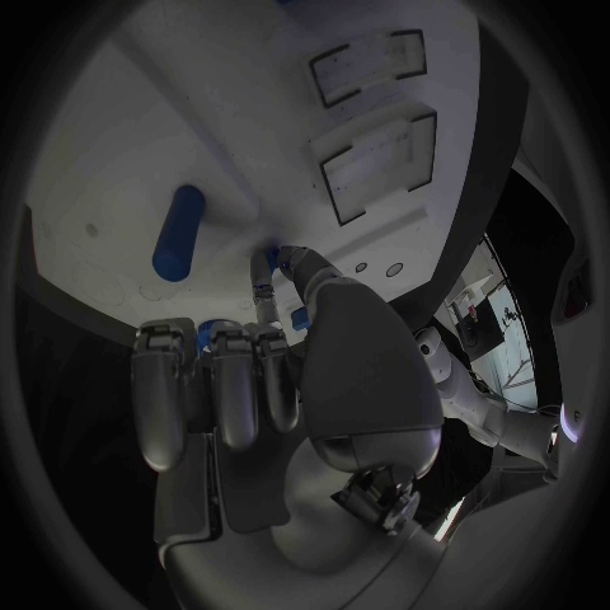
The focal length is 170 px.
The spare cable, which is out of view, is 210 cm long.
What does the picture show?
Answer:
A wrist camera view of a grey robot hand reaching over a white board with blue parts on it.
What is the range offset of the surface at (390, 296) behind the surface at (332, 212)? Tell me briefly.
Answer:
The surface at (390, 296) sits 0.131 meters further back.
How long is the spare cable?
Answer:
The spare cable is 210 cm long.
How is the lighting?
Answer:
Dim, with dark edges
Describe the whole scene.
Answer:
A grey robotic hand with jointed fingers reaches over a white surface, pinching at something small and blue. A blue cylinder lies on the surface, which also has black corner markings and small circles. Dark areas surround it, with robot arm parts and a brighter area at the right.
